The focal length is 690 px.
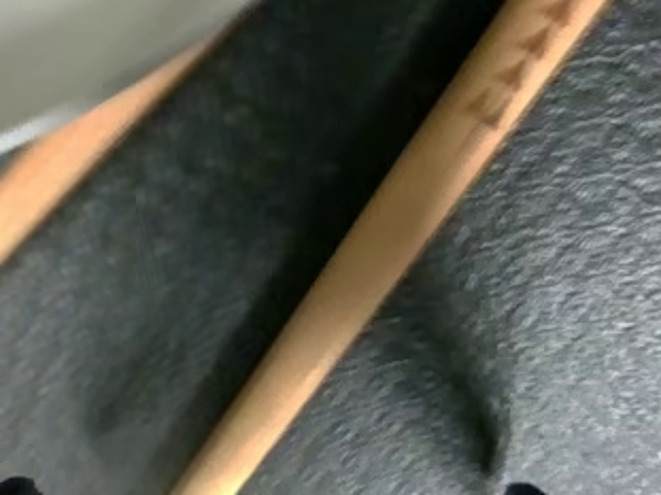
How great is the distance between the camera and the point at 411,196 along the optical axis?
8.3 cm

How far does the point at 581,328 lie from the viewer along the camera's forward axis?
9.4cm

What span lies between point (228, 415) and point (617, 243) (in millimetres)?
57

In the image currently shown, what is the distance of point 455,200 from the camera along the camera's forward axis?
0.281ft

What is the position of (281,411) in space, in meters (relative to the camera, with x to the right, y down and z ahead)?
(-0.007, 0.023, 0.095)

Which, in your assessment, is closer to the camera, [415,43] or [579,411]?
[415,43]

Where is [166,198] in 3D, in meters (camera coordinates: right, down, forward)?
(-0.020, -0.006, 0.085)

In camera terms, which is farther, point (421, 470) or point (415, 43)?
point (421, 470)

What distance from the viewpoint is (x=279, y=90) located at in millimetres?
79

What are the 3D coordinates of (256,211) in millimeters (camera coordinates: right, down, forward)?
(-9, -4, 86)

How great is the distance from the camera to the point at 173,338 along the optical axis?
9.4 cm

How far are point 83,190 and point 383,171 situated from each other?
37 mm

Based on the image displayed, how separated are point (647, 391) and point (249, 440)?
0.056 metres

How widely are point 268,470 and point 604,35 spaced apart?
0.244 ft

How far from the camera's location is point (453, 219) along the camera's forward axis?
0.285 ft

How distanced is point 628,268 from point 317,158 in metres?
0.042

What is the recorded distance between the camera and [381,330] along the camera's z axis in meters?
0.094

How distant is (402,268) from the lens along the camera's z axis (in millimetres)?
87

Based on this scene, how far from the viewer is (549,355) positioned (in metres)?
0.096

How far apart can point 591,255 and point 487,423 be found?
2.9cm
